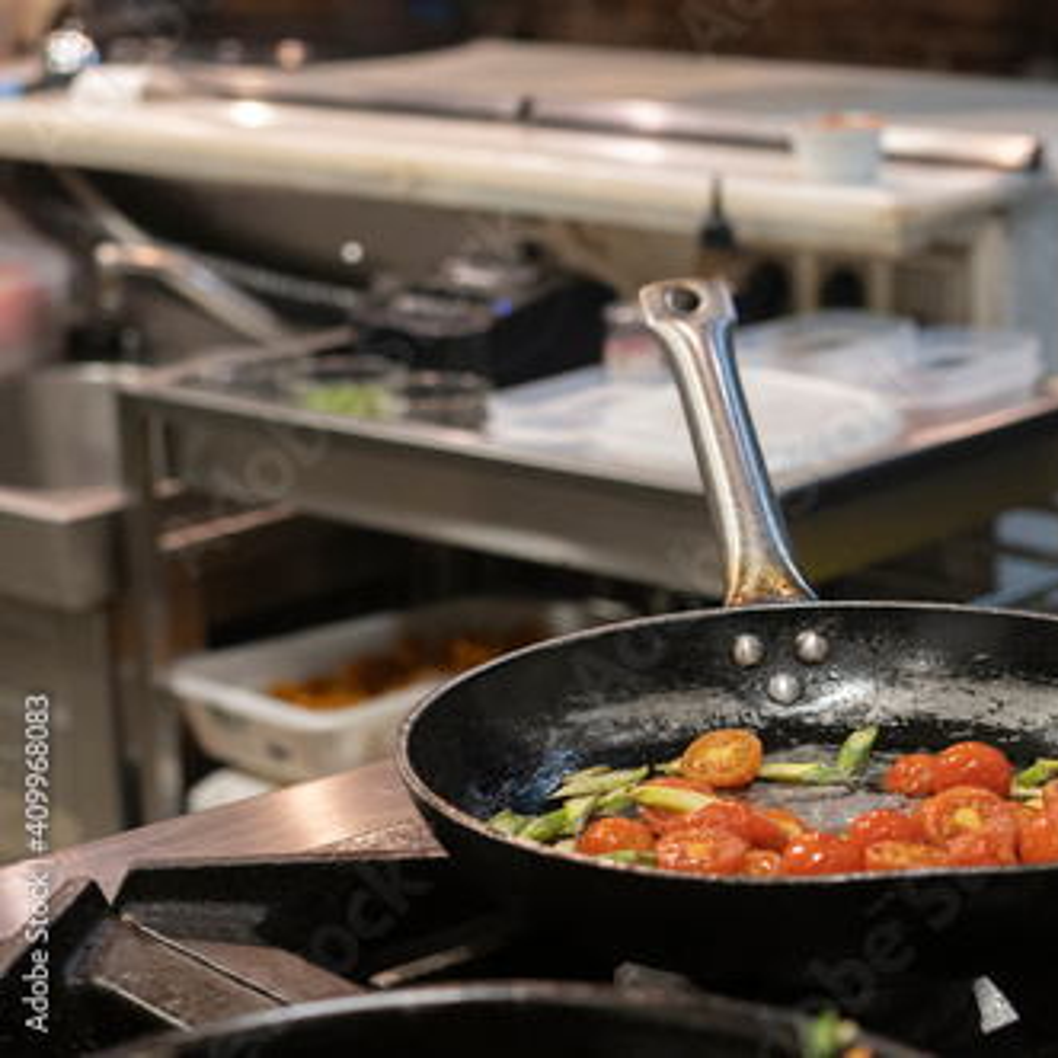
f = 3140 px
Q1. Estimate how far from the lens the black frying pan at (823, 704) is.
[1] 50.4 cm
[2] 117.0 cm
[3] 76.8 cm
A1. [2] 117.0 cm

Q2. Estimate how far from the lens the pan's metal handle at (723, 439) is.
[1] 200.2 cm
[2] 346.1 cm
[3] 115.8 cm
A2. [3] 115.8 cm

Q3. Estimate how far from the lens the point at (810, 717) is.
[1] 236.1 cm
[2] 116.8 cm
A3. [2] 116.8 cm

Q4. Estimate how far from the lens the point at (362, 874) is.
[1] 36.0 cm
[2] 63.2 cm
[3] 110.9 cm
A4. [3] 110.9 cm

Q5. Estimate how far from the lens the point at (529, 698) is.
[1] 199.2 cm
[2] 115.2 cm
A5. [2] 115.2 cm

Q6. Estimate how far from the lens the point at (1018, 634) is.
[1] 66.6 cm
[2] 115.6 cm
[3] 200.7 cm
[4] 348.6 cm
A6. [2] 115.6 cm

